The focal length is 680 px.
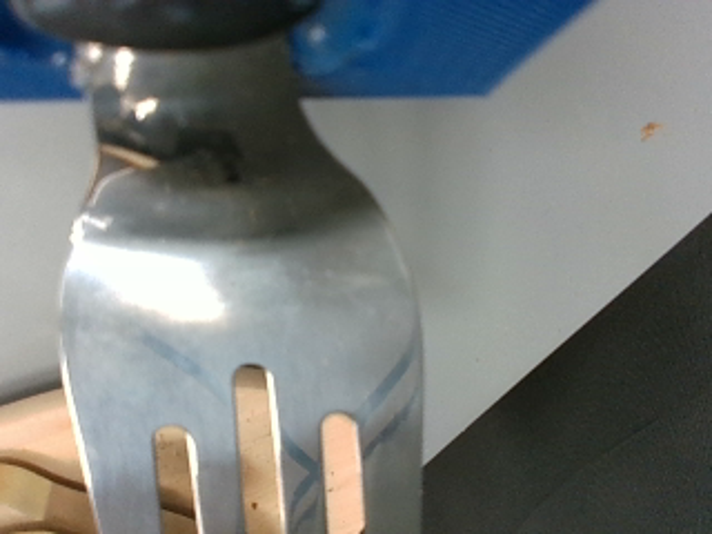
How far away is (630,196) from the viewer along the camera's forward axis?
192 millimetres

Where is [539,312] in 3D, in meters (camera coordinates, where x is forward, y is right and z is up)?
(0.211, 0.054, -0.015)

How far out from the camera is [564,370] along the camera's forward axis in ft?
1.28

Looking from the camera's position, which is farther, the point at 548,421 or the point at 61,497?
the point at 548,421

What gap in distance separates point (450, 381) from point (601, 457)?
18.0 centimetres

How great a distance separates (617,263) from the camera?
20.6 centimetres

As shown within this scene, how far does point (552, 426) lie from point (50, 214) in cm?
30.1

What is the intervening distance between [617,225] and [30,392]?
172 millimetres

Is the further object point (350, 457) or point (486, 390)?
point (486, 390)

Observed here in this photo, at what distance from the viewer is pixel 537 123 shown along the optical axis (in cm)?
17.2

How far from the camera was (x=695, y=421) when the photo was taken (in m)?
0.34

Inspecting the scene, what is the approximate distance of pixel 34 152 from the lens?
0.15 m

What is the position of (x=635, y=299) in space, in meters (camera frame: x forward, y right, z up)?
(0.386, 0.151, -0.020)

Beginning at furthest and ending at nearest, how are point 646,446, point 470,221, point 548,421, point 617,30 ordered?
point 548,421
point 646,446
point 470,221
point 617,30

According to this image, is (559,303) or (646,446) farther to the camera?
(646,446)

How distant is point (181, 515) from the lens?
200 millimetres

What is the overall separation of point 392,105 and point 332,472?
0.11 metres

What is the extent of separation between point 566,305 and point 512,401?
0.21 meters

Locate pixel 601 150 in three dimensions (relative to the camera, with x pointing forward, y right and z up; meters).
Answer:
(0.180, 0.062, 0.030)

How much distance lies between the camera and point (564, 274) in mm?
204

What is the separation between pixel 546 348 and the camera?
8.69 inches

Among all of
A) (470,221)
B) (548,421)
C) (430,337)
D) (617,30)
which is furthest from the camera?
(548,421)

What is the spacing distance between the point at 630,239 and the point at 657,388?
18.6 centimetres
